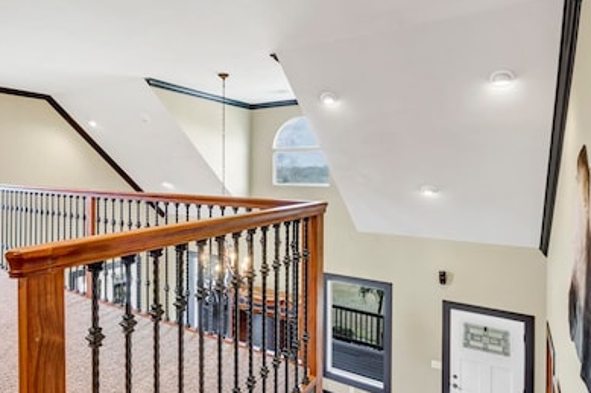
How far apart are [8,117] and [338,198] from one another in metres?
5.13

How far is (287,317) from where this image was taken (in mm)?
2159

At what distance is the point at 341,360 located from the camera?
7299 millimetres

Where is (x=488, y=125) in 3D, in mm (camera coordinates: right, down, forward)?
(1679, -650, 3972)

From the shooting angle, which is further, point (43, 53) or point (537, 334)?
point (537, 334)

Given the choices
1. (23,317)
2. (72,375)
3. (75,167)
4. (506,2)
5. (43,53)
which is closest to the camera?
(23,317)

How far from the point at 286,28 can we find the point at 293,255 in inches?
79.1

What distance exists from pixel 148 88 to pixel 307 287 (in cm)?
386

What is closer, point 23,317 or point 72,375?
point 23,317

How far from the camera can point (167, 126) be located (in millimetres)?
5695

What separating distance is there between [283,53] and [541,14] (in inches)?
77.9

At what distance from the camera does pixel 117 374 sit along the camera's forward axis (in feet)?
6.80

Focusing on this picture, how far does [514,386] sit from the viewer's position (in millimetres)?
5732

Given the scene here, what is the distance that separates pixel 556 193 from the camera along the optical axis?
4243mm

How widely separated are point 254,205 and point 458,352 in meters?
4.50

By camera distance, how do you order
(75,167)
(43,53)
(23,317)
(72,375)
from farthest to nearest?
(75,167), (43,53), (72,375), (23,317)

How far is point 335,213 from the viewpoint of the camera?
21.7ft

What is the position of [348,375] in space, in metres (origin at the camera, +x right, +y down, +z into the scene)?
(0.76, 2.76, 6.78)

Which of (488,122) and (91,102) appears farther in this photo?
(91,102)

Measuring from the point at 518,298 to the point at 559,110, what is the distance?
289cm

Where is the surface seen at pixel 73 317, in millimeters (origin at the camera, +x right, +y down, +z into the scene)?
(-1543, 841, 2729)

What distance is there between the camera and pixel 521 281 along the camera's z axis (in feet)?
18.4

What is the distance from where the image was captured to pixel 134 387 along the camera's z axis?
2.01 m
